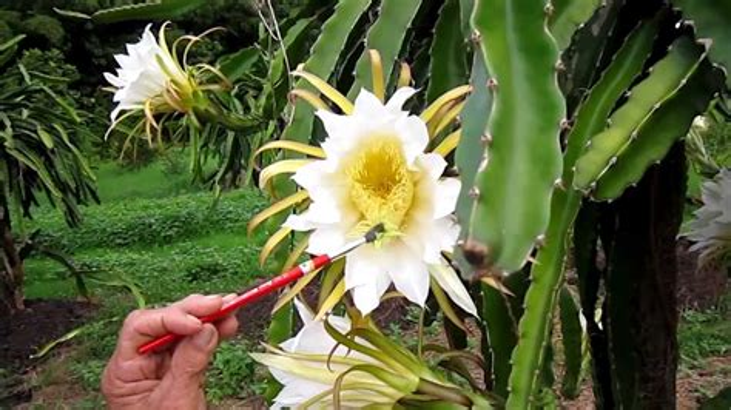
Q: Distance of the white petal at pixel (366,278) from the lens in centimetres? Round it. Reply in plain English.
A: In camera coordinates, the white petal at pixel (366,278) has a depth of 115 centimeters.
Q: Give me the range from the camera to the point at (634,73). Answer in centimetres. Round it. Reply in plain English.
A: The range from the camera to the point at (634,73) is 121 centimeters.
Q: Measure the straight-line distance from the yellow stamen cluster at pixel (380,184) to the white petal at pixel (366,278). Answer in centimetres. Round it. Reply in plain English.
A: The distance of the yellow stamen cluster at pixel (380,184) from the white petal at pixel (366,278) is about 7 centimeters.
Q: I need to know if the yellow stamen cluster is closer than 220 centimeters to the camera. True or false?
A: True
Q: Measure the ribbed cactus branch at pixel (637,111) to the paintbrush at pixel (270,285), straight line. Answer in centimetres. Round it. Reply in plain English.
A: The vector from the ribbed cactus branch at pixel (637,111) to the paintbrush at pixel (270,285) has a length of 30 centimeters.
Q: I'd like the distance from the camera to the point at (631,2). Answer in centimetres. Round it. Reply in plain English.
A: Relative to the camera, the point at (631,2) sits at a depth of 129 centimeters.
